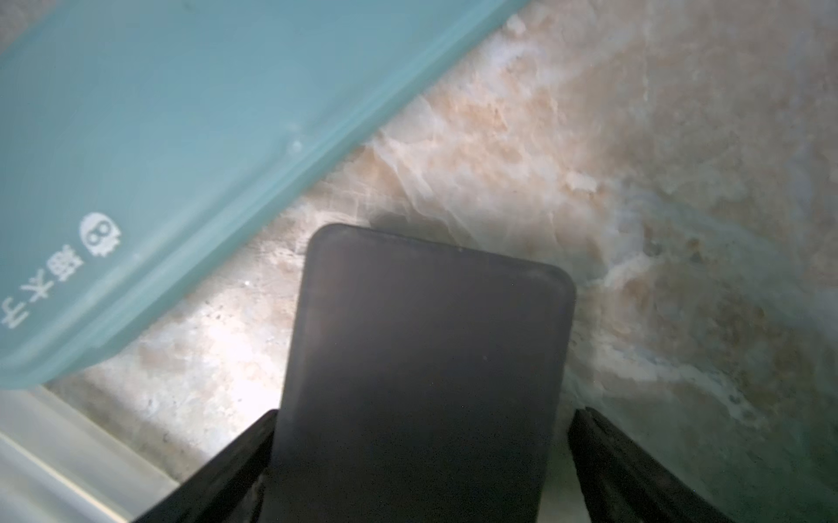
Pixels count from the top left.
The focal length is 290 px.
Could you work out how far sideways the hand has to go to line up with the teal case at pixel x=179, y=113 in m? 0.072 to the left
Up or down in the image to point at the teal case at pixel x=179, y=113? up
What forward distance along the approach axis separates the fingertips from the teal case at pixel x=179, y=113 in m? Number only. 0.030
